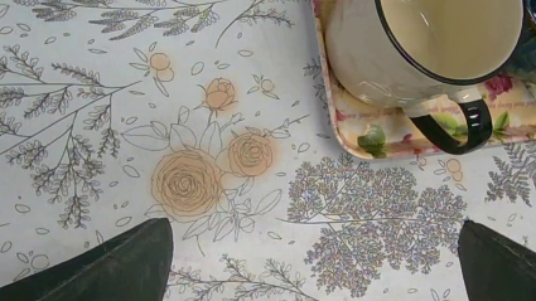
1. Does moving the shiny black curved handle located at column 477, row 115 to the image centre require increasing its x-coordinate?
no
2. Which half of the picture would contain the shiny black curved handle, left or right, after a flip that keeps the left and right edges where they are?
right
